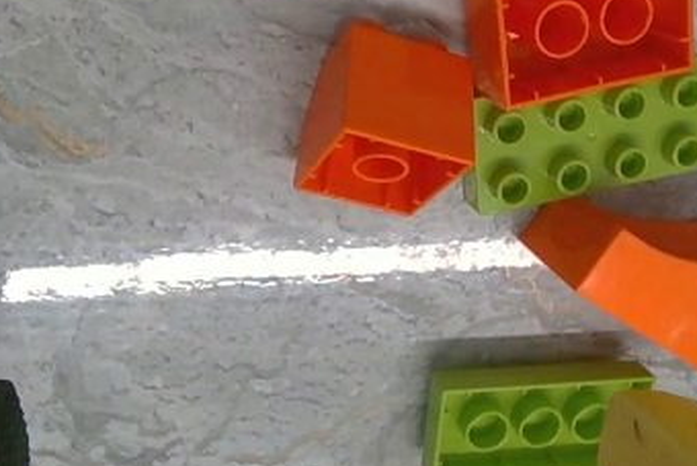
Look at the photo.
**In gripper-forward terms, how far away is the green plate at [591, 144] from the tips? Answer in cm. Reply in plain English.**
Along where the gripper points, the separation between its tips and the green plate at [591, 144] is 11.6 centimetres.

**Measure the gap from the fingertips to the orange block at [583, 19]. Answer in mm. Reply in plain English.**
Right now, the orange block at [583, 19] is 125 millimetres from the gripper tips.

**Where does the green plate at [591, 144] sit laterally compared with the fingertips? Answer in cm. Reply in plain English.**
The left/right displacement of the green plate at [591, 144] relative to the tool tip is 7.3 centimetres right.

